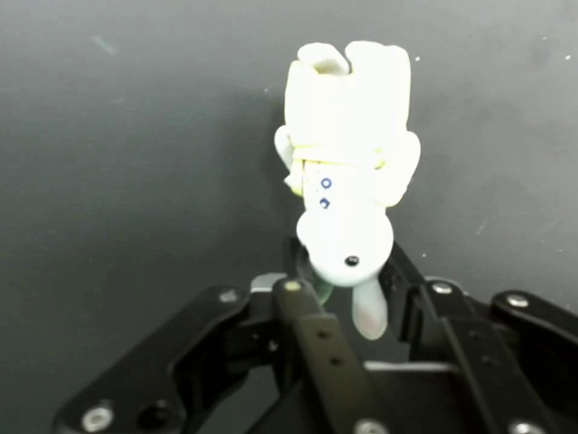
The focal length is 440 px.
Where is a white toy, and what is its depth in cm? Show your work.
Pixel: (347, 145)
Opposite edges: (321, 279), (367, 41)
Size in the image = √((367 - 321)² + (279 - 41)²) = 242 px
Real size ≈ 8.0 cm
Distance = focal length · real size / size in the image = 440 · 8.0 / 242 = 14.5 cm
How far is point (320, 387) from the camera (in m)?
0.079
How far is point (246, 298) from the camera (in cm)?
12.2
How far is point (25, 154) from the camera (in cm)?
19.1
